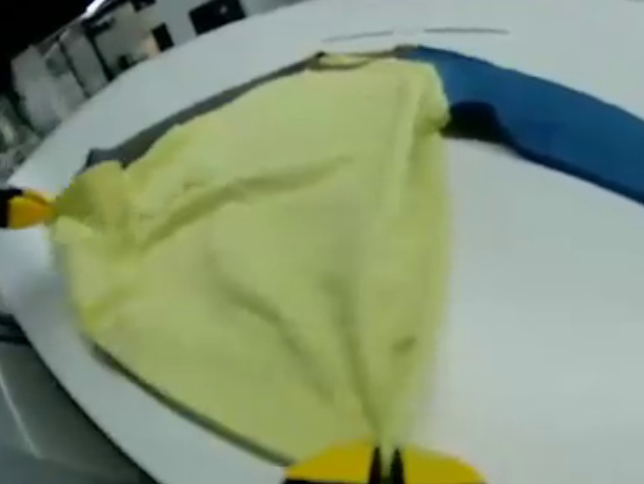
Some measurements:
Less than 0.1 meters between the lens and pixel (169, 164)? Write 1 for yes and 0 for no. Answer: 0
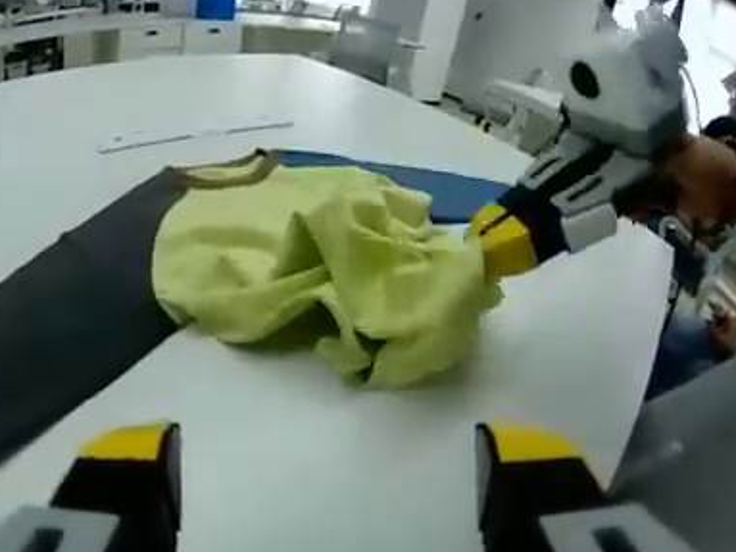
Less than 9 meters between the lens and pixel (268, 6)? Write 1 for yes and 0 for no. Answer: 1
